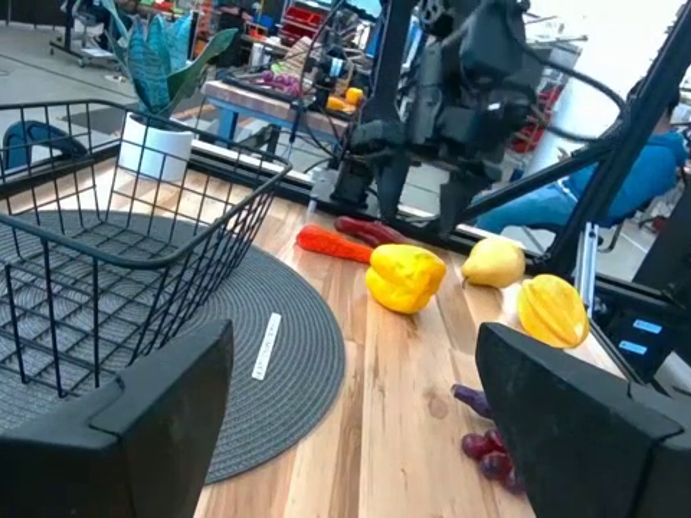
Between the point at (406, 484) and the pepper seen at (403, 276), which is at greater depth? The farther one is the pepper seen at (403, 276).
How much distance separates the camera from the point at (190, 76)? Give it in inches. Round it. Depth: 24 inches.
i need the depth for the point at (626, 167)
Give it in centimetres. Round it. About 68 centimetres.
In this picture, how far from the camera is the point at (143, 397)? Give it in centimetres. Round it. 7 centimetres or so.
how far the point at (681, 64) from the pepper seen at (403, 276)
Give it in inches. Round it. They're about 19 inches apart.
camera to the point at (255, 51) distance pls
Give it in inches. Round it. Somewhere near 198 inches.
